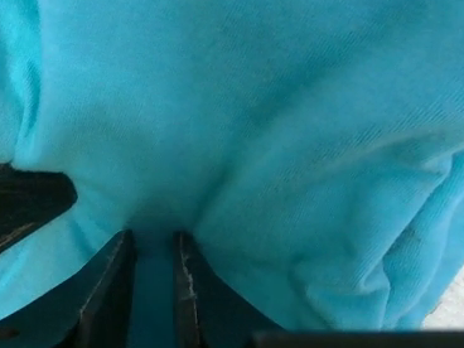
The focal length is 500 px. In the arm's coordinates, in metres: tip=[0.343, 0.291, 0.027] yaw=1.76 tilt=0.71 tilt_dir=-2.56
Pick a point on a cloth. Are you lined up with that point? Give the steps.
Cloth: pixel (308, 75)
Spot straight below the gripper: (152, 245)
Gap right in the image ~ 0.043 m
Gap up in the image ~ 0.051 m
Image right, in the arm's axes = (cos(yaw), sin(yaw)) = (cos(1.76), sin(1.76)) = (-0.188, 0.982)
Image up, in the arm's axes = (-sin(yaw), cos(yaw)) = (-0.982, -0.188)
Move = gap right * image right + gap up * image up = 0.043 * (-0.188, 0.982) + 0.051 * (-0.982, -0.188) = (-0.058, 0.033) m
Target = tip + move = (0.343, 0.291) + (-0.058, 0.033) = (0.285, 0.324) m
Distance to move = sqrt((-0.058)**2 + 0.033**2) = 0.067 m
Lined up (within 0.02 m)? 0.067 >= 0.02, so no
